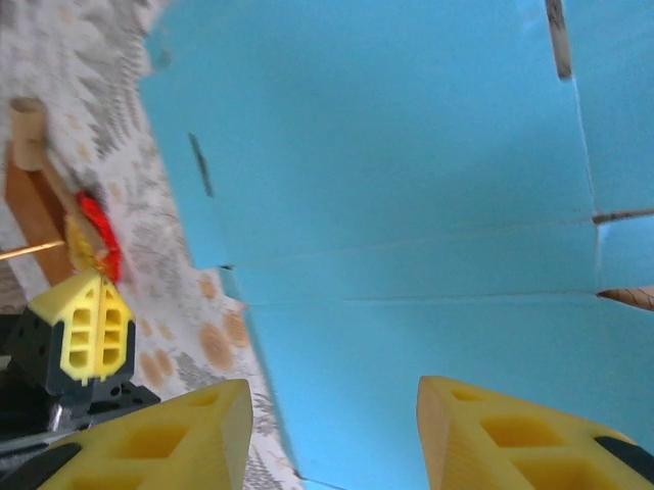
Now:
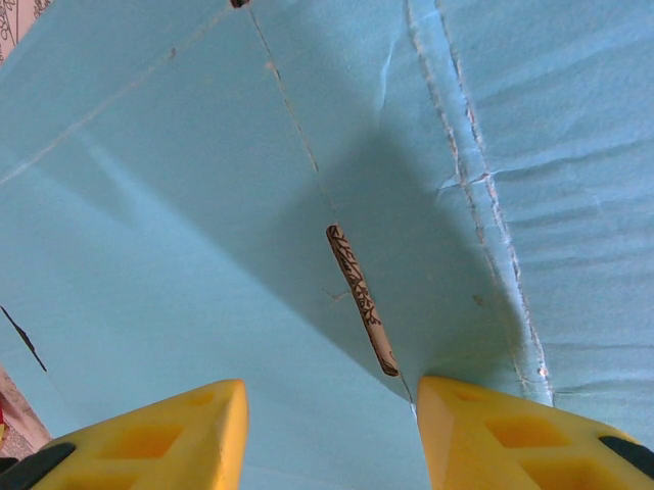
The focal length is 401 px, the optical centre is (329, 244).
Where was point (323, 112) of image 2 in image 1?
out of view
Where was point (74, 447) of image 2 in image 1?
on the gripper
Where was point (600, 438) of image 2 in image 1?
on the gripper
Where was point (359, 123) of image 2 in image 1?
out of view
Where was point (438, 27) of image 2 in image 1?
out of view
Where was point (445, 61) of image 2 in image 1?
out of view
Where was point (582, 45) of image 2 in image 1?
out of view
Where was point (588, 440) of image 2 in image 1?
on the gripper
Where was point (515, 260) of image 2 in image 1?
out of view
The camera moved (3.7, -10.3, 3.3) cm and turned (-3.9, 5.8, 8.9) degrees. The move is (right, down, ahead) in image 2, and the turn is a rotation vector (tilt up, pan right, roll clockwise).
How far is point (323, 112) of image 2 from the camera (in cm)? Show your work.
Match in image 1: out of view, so can't triangulate
Estimated depth ~ 7.7 cm
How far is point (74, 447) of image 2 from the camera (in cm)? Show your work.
Match in image 1: it moves with the camera, so can't triangulate
Estimated depth ~ 6.3 cm
